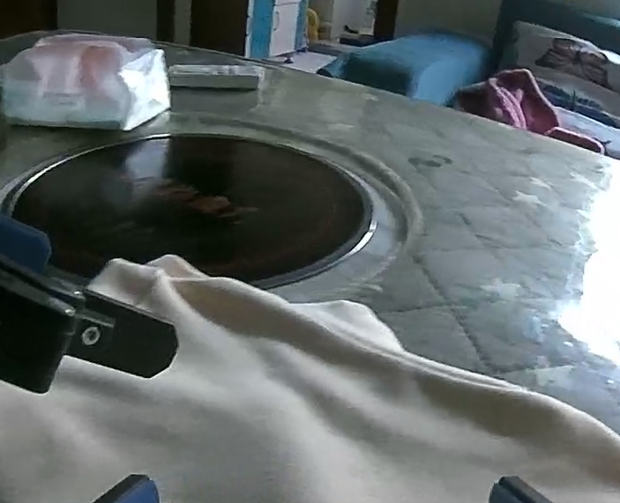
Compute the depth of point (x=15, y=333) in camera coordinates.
approx. 134 mm
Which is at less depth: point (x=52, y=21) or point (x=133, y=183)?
point (x=133, y=183)
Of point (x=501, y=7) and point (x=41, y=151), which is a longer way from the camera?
point (x=501, y=7)
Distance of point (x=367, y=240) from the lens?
approx. 390 mm
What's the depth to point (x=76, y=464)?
approx. 187 mm
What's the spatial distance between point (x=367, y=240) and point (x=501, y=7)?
approx. 1781 mm
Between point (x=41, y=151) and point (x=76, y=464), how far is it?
approx. 352 mm
